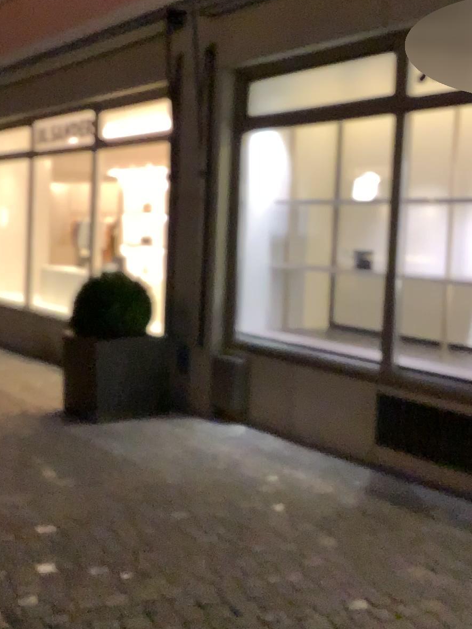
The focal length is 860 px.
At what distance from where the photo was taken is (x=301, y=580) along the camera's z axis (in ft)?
11.1

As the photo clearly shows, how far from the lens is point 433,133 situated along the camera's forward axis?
16.2ft

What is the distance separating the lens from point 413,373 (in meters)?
4.82

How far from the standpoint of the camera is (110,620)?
9.95 feet

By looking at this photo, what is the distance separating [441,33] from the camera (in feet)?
14.9

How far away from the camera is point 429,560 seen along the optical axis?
3.60m

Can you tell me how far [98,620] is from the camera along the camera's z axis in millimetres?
3031

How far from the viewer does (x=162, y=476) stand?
4.64 meters

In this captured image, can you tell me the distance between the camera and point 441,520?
4105mm
